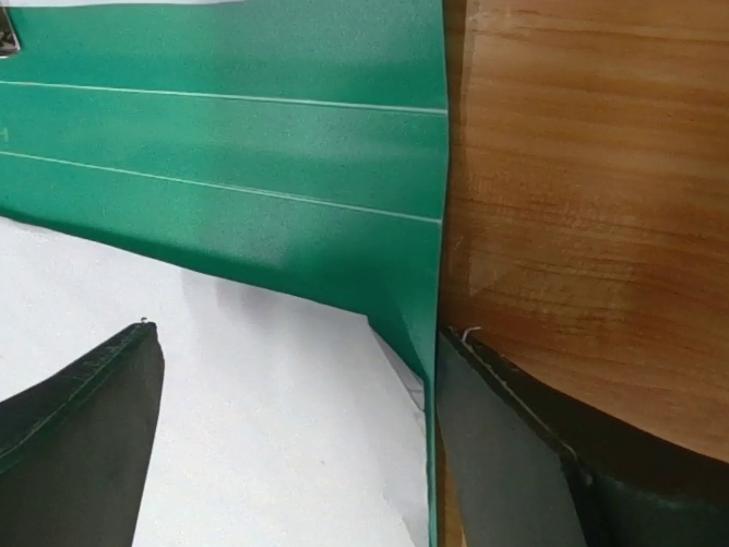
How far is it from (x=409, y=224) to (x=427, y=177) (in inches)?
0.44

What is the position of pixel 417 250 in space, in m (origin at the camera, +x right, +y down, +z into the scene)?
(0.010, -0.005, 0.145)

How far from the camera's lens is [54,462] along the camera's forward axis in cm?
8.5

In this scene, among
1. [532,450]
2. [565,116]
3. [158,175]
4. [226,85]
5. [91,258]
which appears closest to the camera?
[532,450]

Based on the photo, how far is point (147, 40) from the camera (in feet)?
0.497

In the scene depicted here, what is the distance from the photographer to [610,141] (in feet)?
0.392

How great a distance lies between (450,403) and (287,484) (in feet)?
0.244

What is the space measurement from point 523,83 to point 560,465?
0.066 metres

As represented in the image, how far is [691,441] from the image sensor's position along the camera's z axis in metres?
0.138

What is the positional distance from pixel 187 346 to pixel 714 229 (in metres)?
0.134

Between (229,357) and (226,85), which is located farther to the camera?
(229,357)

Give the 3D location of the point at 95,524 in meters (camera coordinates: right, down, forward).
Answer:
(-0.040, 0.037, 0.101)

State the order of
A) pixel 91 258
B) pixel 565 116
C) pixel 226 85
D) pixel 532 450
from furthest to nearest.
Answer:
pixel 91 258
pixel 226 85
pixel 565 116
pixel 532 450

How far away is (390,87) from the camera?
132 millimetres

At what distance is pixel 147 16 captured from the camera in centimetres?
14.9

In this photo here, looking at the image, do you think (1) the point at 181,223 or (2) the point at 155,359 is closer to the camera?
(2) the point at 155,359

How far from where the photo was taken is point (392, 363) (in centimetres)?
16.1

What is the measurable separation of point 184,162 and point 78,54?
0.123ft

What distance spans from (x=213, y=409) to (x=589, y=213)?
12.3cm

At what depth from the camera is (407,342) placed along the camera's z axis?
0.515ft

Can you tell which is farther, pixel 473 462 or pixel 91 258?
pixel 91 258

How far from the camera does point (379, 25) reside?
12.7 centimetres

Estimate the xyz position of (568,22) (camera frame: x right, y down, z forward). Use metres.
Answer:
(0.032, -0.040, 0.114)
